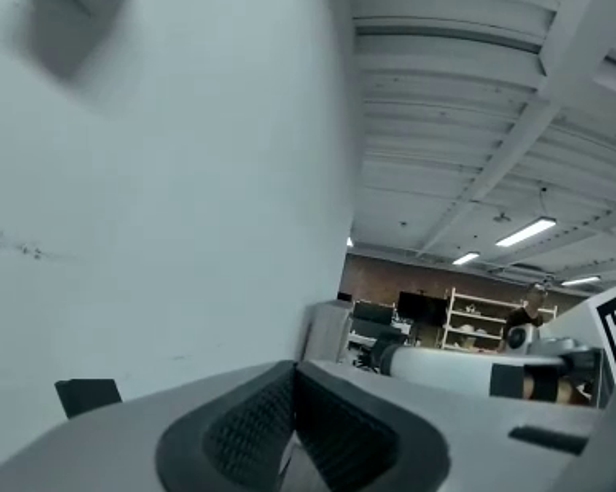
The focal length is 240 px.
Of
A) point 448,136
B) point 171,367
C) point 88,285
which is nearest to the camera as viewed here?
point 88,285

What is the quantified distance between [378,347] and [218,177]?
3.605 m

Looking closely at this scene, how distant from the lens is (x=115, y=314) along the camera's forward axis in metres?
0.234

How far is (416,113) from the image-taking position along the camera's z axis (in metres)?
1.781

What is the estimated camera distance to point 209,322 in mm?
419

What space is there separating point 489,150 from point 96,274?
8.994ft

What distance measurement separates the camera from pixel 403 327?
11.618 feet

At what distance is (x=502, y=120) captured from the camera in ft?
4.959

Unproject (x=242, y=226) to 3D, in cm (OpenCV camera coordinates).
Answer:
(-13.4, -4.0, 48.2)

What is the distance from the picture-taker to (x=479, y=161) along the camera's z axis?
6.897 feet

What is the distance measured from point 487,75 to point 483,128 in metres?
0.783

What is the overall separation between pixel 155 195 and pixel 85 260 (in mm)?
117

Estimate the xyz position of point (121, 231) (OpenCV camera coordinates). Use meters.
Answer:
(-0.215, -0.017, 0.234)

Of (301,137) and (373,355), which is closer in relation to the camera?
(301,137)

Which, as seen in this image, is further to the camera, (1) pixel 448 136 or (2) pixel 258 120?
(1) pixel 448 136

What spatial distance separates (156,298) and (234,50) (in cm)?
42.5

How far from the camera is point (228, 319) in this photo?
481 millimetres

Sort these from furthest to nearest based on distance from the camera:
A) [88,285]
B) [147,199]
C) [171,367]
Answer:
[171,367]
[147,199]
[88,285]

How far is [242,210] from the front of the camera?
46.9cm

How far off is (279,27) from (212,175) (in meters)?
0.409

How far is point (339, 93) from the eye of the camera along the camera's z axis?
1.026m

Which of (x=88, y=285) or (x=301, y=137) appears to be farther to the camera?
(x=301, y=137)

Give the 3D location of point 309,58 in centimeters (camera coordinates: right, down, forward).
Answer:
(1.0, -57.7, 63.1)
